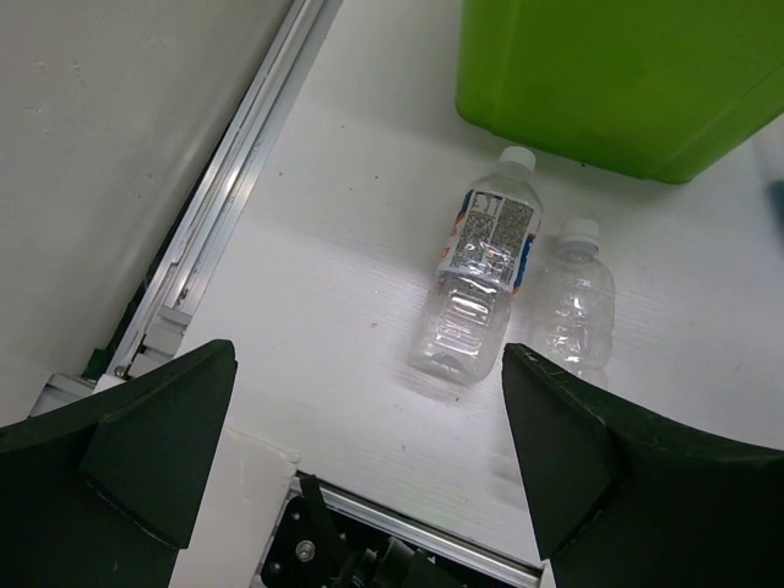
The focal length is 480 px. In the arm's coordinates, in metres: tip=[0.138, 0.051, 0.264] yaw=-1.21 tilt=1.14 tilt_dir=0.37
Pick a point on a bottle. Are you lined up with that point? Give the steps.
Bottle: at (458, 339)
Where the gripper would land, going straight down: (385, 397)
Error right in the image ≈ 0.055 m
Error up in the image ≈ 0.037 m
Image right, in the arm's axes = (cos(yaw), sin(yaw)) = (cos(-1.21), sin(-1.21)) = (0.353, -0.936)
Image up, in the arm's axes = (-sin(yaw), cos(yaw)) = (0.936, 0.353)
Move = error right · image right + error up · image up = 0.055 · (0.353, -0.936) + 0.037 · (0.936, 0.353) = (0.054, -0.038) m
Goal = tip + move = (0.138, 0.051) + (0.054, -0.038) = (0.192, 0.013) m
Length of the move = √(0.054² + (-0.038)²) = 0.066 m
Lined up (within 0.02 m)? 0.066 ≥ 0.02, so no
